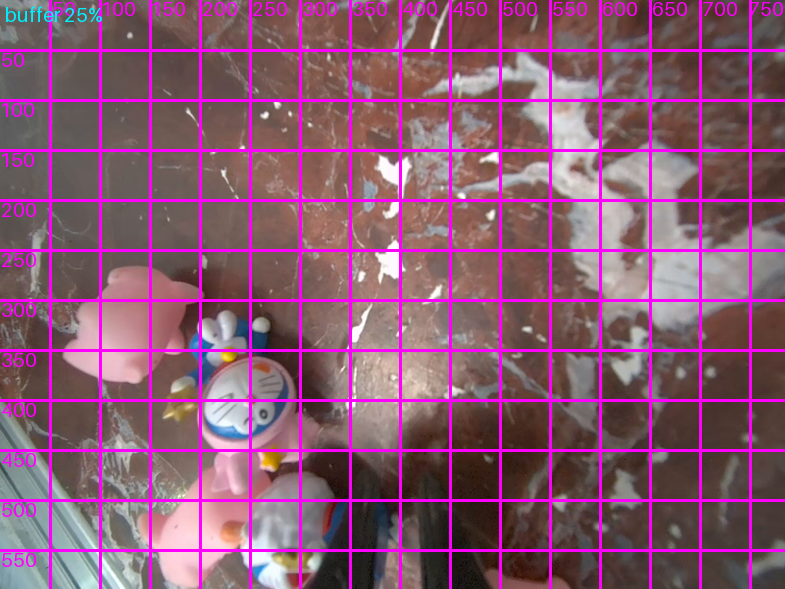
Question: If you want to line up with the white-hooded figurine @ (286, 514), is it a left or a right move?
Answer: left

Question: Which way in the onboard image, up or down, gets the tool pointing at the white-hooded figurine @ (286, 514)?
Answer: down

